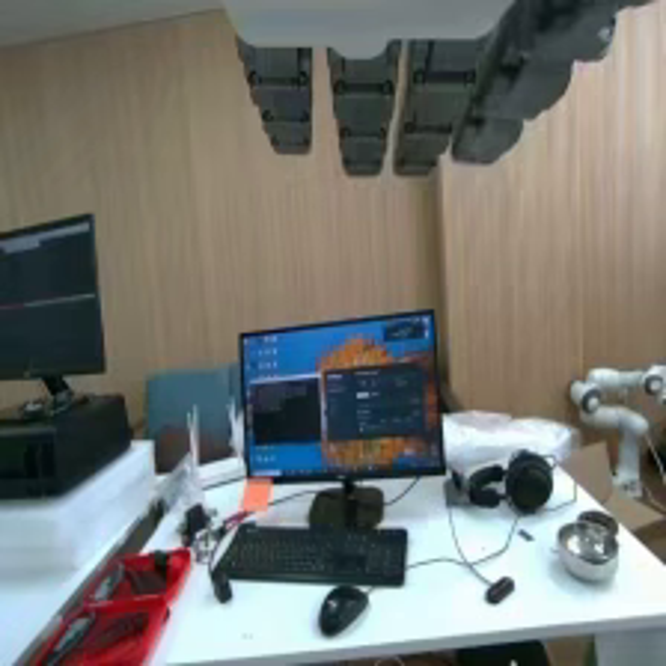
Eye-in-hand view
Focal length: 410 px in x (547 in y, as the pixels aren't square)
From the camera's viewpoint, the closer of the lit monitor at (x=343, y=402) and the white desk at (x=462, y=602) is the white desk.
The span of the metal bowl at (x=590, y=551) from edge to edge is 4.1in.
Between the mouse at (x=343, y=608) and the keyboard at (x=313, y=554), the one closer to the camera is the mouse.
